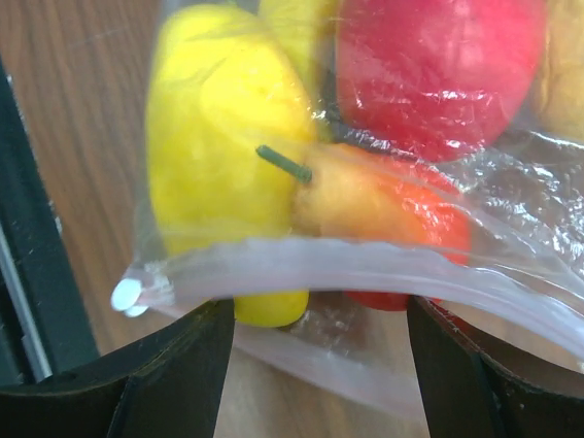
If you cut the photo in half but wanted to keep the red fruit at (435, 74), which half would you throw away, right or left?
left
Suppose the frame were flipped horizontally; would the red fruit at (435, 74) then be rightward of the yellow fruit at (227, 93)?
no
